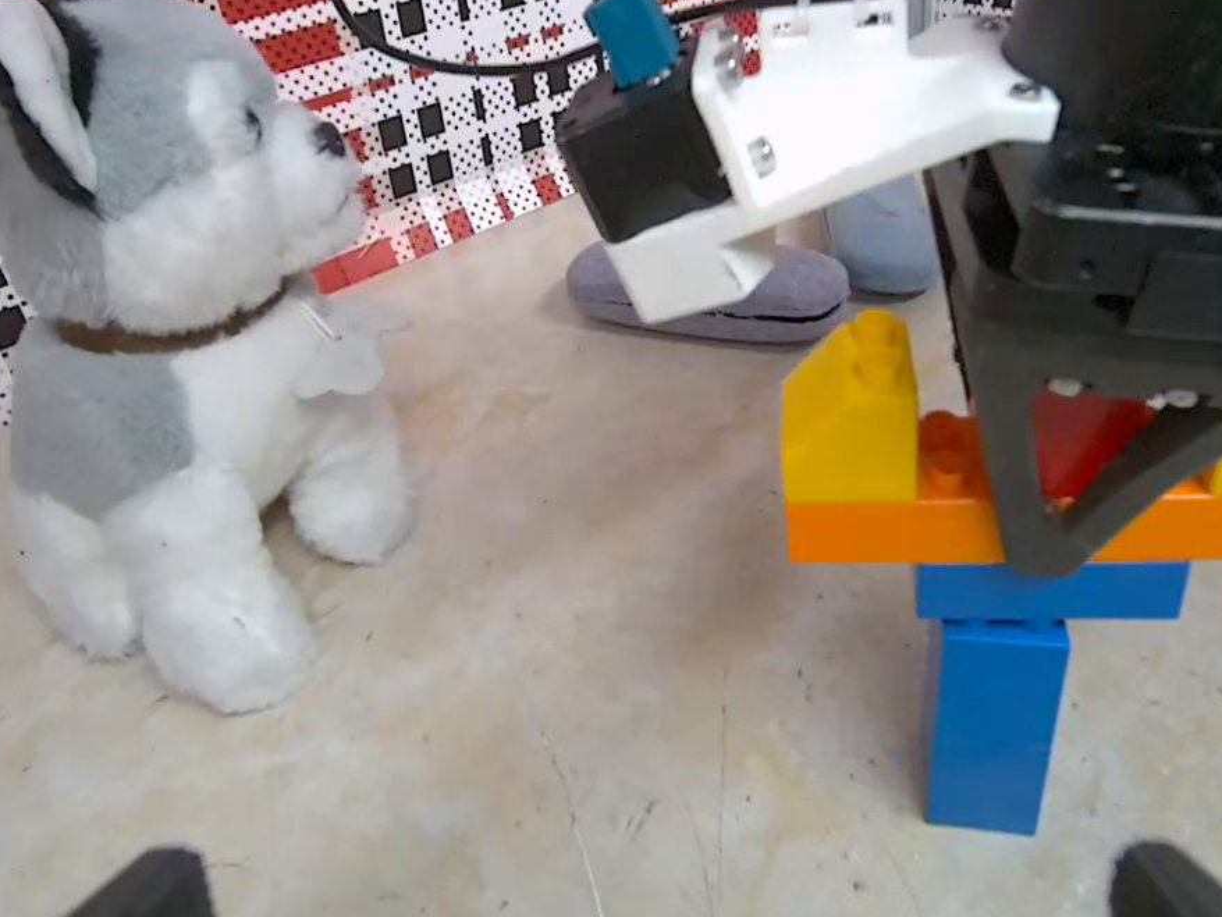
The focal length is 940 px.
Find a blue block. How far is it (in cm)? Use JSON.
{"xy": [991, 689], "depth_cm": 25.0}
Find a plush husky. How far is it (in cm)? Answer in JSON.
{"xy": [176, 189], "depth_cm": 29.1}
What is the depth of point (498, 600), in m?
0.376
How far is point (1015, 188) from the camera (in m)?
0.161
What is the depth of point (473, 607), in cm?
37.4
